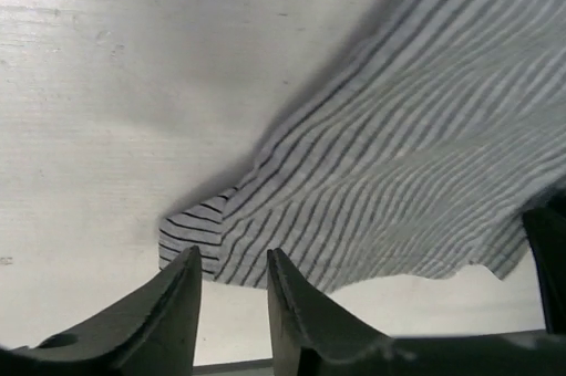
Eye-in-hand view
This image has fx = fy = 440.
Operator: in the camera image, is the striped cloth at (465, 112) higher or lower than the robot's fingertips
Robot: Higher.
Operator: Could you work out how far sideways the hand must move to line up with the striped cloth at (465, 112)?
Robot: Right 9.9 centimeters.
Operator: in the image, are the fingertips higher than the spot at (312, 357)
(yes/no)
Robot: Yes.
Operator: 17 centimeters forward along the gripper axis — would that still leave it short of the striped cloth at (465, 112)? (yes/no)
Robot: No.
